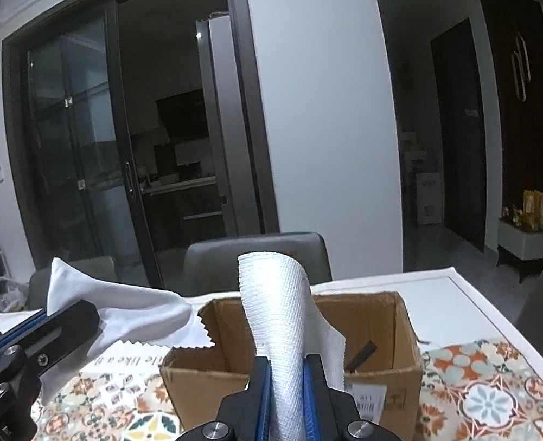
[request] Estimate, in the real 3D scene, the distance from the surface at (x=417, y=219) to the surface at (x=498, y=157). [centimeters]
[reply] 137.0 cm
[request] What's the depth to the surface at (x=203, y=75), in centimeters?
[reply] 167.8 cm
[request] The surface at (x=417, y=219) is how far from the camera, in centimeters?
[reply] 339.5 cm
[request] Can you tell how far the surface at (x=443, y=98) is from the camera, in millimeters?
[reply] 3033 mm
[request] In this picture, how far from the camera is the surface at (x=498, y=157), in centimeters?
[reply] 213.7 cm
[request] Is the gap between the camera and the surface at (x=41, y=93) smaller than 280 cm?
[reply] yes
